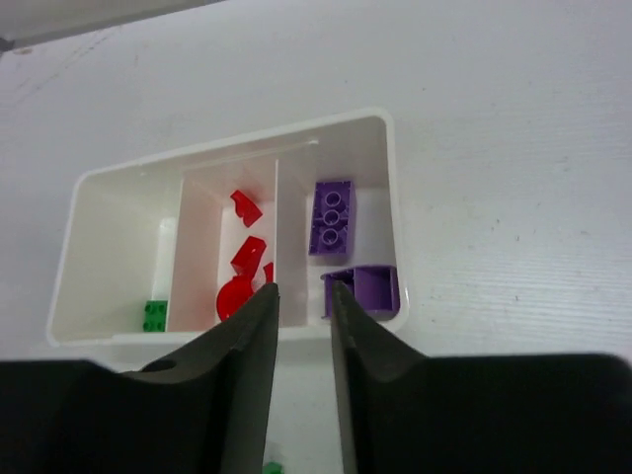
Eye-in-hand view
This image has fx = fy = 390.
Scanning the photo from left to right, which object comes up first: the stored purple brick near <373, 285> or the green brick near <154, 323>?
the green brick

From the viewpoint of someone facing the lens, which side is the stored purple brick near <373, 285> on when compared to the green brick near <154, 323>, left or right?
left

